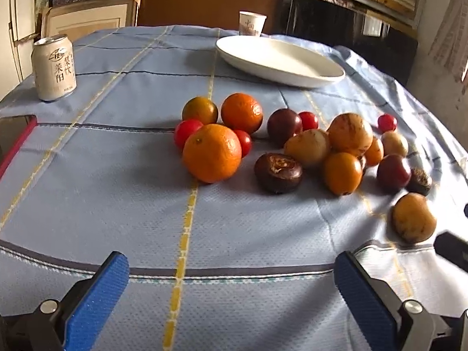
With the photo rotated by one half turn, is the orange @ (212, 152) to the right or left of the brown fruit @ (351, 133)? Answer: right
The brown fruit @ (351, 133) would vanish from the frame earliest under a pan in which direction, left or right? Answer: left
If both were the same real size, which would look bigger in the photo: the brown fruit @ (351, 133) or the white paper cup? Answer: the brown fruit
